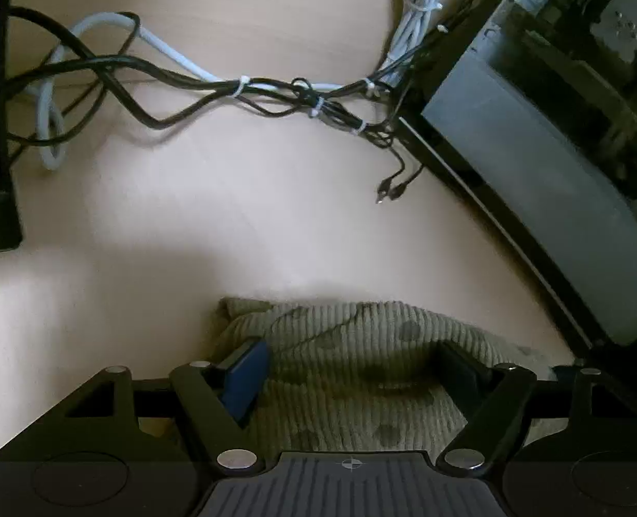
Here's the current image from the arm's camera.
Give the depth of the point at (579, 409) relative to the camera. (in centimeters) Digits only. 6.7
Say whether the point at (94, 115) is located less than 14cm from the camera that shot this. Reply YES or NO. NO
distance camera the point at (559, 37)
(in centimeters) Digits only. 25.7
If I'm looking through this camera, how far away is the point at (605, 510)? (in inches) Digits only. 1.5
